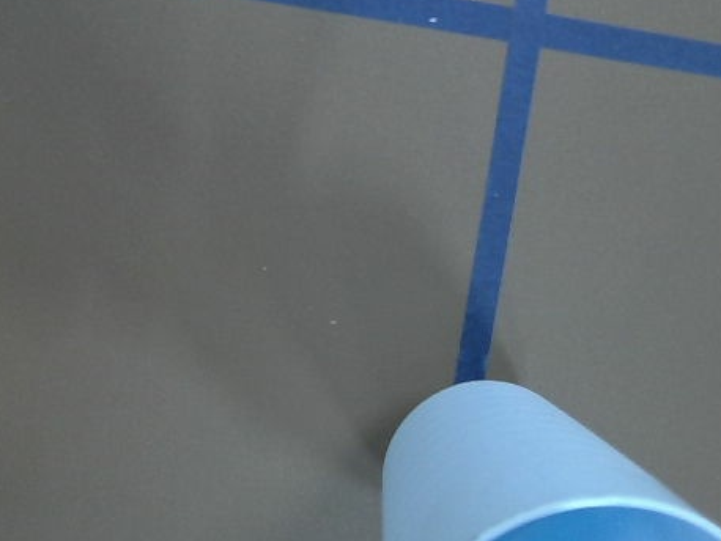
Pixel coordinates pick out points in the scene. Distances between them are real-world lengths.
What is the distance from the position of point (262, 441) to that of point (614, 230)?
0.424 feet

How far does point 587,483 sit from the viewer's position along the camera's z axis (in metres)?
0.155

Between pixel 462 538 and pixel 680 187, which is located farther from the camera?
pixel 680 187

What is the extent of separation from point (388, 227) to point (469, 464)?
0.078m

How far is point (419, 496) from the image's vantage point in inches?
6.80

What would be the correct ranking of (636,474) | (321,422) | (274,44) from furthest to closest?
(321,422)
(274,44)
(636,474)

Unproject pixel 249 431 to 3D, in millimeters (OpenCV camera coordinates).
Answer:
(-34, 50, 226)

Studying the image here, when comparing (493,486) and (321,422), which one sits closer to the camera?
(493,486)

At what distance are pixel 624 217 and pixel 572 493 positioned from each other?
0.112 meters

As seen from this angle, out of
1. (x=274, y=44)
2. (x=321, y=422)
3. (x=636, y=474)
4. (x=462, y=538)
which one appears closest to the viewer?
(x=462, y=538)

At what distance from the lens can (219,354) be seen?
22.0 cm

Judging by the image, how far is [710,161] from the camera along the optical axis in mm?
235

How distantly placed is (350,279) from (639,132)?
102 millimetres

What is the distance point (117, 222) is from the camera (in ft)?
0.682

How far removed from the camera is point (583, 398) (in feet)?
0.797

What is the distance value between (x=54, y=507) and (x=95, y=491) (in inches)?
0.50

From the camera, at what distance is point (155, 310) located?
0.703 feet

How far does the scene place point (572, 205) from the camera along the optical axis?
9.06 inches

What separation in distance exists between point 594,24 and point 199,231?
0.440 feet

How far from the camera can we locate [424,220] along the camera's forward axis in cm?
22.3

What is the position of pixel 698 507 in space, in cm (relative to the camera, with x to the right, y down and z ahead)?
(11.6, 8.2, 25.8)

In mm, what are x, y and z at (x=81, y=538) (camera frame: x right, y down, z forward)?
(-85, 82, 223)

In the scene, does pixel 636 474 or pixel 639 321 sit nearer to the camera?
pixel 636 474
